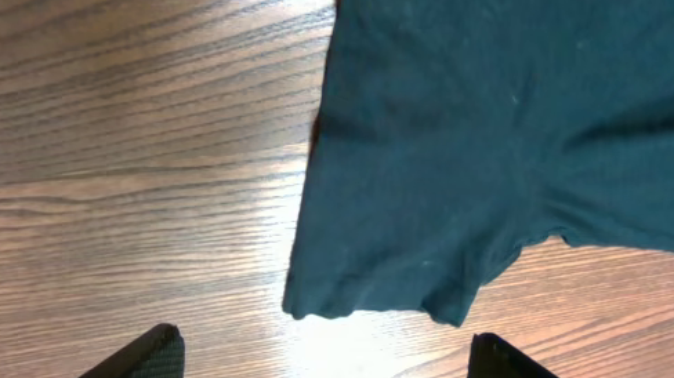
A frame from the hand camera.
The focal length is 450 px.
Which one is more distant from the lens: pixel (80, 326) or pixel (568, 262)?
That's pixel (568, 262).

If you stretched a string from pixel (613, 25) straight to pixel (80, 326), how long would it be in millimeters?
It's about 314 mm.

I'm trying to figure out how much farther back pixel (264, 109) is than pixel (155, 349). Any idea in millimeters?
Just about 123 mm.

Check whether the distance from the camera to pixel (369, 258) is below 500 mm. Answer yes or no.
yes

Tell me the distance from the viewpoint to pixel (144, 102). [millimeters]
The depth is 192 mm.

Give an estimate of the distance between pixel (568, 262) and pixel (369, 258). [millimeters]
That's roughly 135 mm.

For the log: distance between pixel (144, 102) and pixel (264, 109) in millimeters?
~52 mm

